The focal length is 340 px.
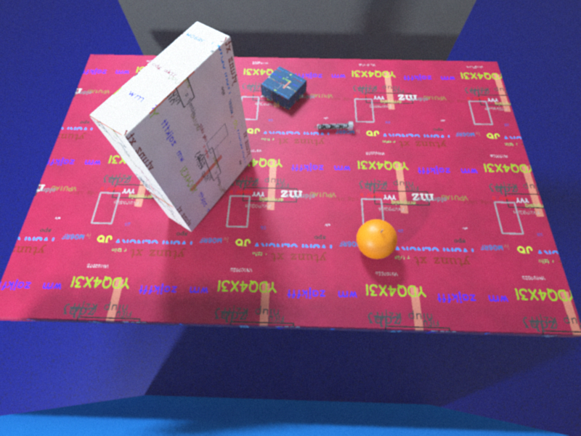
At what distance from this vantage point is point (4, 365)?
121.6 centimetres

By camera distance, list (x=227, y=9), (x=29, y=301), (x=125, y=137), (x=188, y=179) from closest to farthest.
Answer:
1. (x=125, y=137)
2. (x=188, y=179)
3. (x=29, y=301)
4. (x=227, y=9)

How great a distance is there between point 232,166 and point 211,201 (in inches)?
2.96

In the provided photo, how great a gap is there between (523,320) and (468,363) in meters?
0.801

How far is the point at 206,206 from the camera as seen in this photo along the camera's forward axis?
24.13 inches

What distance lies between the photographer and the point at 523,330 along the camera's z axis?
54.1 cm

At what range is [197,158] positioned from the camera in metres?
0.511

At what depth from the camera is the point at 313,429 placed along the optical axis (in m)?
0.554

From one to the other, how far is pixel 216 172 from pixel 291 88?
0.896 ft

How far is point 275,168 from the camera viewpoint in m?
0.671

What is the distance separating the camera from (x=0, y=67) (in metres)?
1.844

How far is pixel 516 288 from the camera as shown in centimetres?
56.9

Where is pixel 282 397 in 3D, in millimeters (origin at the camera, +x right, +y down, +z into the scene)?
(-26, 625, 1170)

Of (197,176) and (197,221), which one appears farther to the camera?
(197,221)

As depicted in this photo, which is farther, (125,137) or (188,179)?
(188,179)

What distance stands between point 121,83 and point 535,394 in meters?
1.594

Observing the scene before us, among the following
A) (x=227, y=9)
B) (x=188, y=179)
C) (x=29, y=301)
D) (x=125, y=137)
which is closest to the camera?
(x=125, y=137)

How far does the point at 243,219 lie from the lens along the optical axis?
0.624 meters

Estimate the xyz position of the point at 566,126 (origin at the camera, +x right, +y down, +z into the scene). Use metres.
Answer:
(1.366, -0.454, 1.664)

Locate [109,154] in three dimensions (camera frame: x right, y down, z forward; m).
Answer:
(-0.370, -0.130, 0.687)

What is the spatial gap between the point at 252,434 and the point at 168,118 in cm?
45.9

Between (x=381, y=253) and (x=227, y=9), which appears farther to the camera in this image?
(x=227, y=9)

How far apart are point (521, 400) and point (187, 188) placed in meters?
1.336
